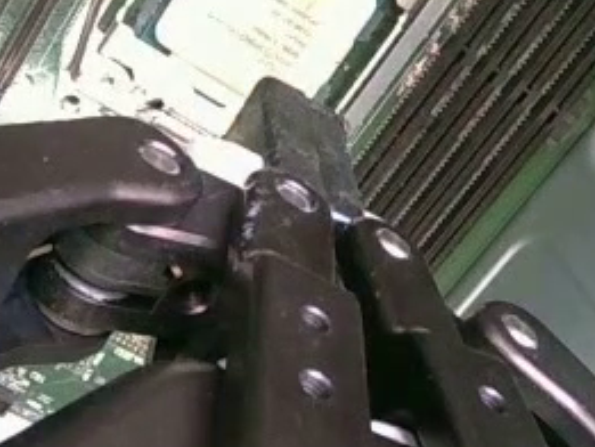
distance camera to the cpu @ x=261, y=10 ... 8.6 inches
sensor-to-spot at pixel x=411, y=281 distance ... 5.0 inches
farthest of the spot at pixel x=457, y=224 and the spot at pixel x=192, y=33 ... The spot at pixel x=457, y=224
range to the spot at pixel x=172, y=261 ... 4.5 inches
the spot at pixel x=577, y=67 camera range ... 9.4 inches
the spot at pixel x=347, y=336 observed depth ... 3.9 inches
